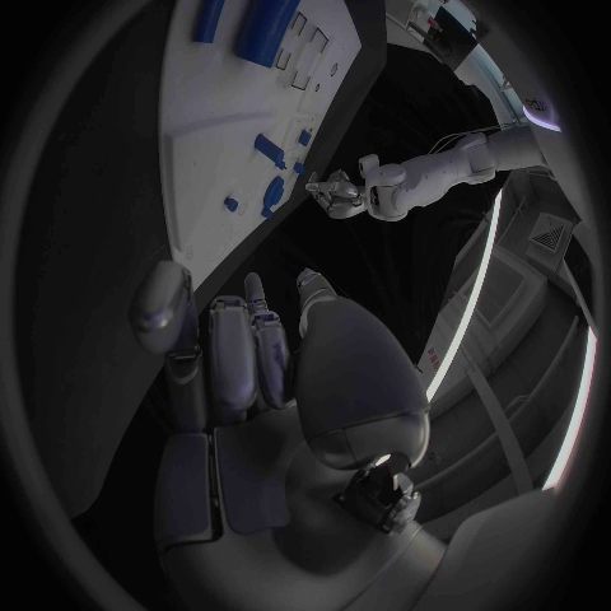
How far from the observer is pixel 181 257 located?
7.02 inches

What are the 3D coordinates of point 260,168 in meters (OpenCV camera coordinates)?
(-0.057, -0.156, 0.213)

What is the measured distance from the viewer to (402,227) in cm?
76.5

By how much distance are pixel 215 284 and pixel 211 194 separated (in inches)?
8.25

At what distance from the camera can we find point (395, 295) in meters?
0.875

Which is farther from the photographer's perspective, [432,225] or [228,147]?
[432,225]

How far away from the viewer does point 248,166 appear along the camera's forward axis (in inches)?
7.24

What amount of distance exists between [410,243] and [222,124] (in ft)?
3.167

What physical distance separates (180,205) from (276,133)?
170 millimetres

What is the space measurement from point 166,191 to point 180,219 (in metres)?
0.026

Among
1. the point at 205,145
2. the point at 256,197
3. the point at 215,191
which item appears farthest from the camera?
the point at 256,197

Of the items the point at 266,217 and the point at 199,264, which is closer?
the point at 199,264

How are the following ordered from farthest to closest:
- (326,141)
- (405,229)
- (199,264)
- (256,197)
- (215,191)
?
(405,229) → (326,141) → (256,197) → (199,264) → (215,191)

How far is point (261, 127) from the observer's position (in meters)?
0.153

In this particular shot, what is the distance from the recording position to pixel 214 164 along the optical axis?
13.2 centimetres

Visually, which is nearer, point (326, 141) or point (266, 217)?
point (266, 217)

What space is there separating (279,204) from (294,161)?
0.365 ft

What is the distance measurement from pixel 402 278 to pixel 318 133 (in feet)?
2.476

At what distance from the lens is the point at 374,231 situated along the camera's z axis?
758mm

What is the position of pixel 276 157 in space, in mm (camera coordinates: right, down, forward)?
(-26, -130, 162)

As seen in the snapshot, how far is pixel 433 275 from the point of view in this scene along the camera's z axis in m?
0.891

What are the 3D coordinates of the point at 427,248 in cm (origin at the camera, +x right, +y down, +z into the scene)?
(73.9, -26.2, 82.4)

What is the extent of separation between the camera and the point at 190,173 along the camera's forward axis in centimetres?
11.3
